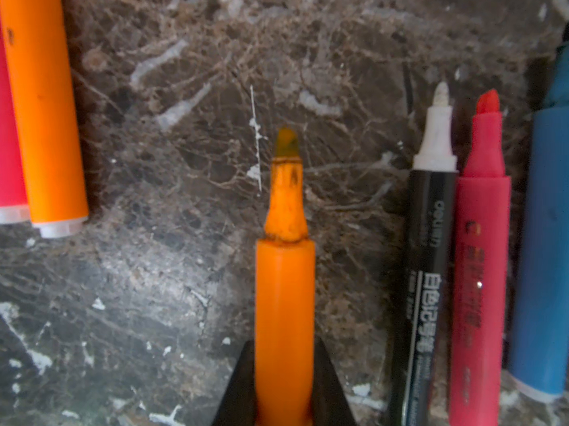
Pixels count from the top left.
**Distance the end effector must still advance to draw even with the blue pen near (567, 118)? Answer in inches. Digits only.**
1

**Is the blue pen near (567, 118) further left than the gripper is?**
No

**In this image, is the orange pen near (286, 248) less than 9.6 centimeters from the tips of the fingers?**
Yes

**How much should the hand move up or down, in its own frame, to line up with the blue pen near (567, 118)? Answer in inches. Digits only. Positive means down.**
-3

